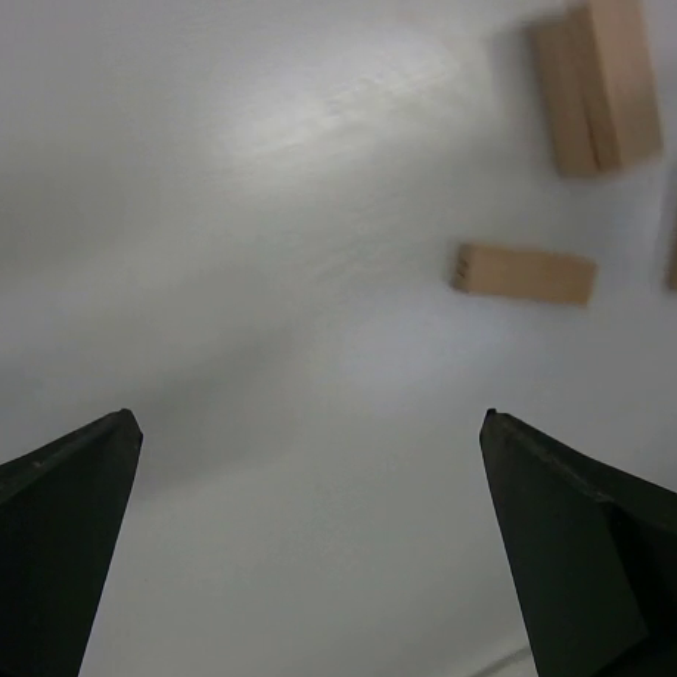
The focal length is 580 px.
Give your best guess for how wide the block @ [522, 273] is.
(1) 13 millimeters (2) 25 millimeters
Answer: (2) 25 millimeters
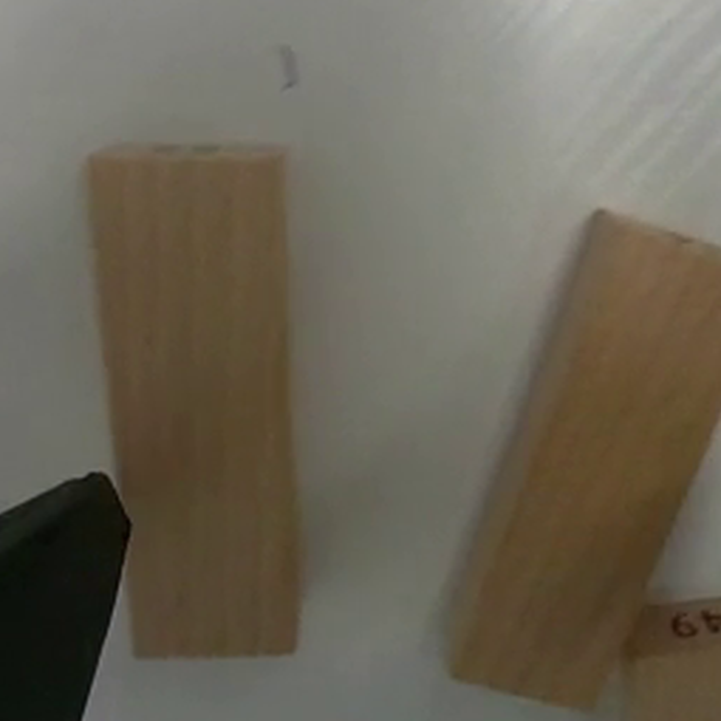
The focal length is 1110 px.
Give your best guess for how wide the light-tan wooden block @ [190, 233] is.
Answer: 24 millimeters
